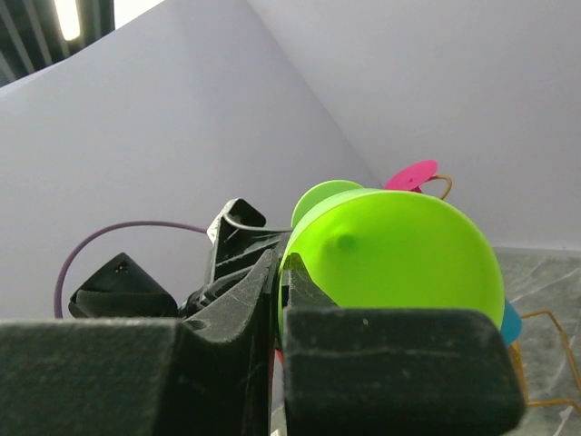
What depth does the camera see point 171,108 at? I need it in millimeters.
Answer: 791 mm, roughly.
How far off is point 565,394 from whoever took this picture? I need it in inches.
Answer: Point 565,394 sits about 18.2 in away.
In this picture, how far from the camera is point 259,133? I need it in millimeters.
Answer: Estimated at 863 mm.
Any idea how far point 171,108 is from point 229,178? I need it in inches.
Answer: They're about 7.8 in apart.
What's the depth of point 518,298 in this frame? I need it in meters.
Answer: I'd estimate 0.637 m.
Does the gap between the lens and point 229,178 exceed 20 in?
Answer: yes
